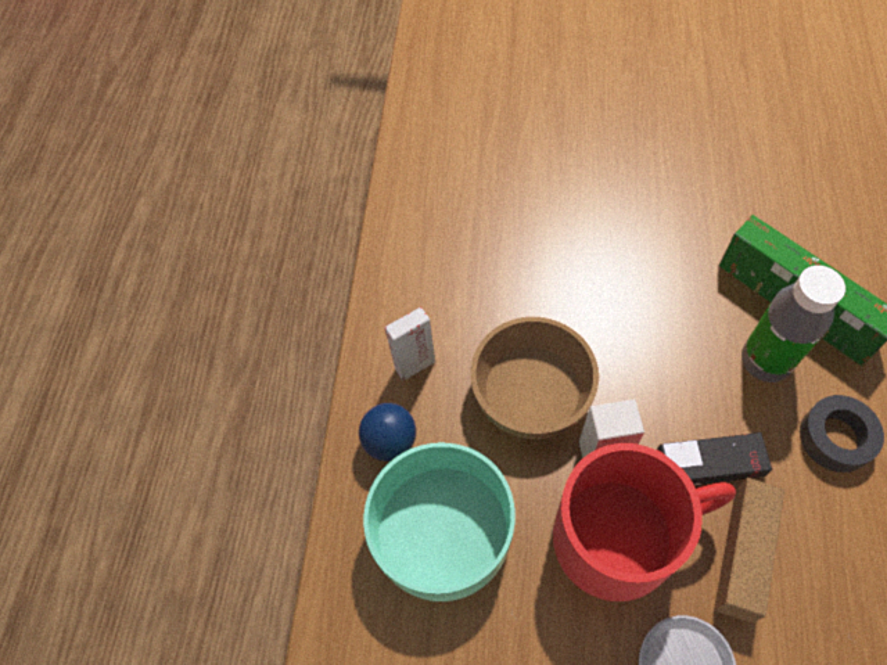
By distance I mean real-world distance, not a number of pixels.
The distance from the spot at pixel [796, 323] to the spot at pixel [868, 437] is 11.2cm.
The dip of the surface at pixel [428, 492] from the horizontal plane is 0 deg.
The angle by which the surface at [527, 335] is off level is 74 deg.
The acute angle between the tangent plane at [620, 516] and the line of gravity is 90 deg.
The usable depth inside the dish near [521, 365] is 3.1cm.
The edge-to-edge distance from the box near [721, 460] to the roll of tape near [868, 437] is 3.5cm.
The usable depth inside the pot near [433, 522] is 4.4cm.
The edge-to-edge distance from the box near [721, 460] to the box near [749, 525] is 0.7cm.
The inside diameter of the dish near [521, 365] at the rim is 8.8cm.
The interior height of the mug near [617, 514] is 7.3cm.
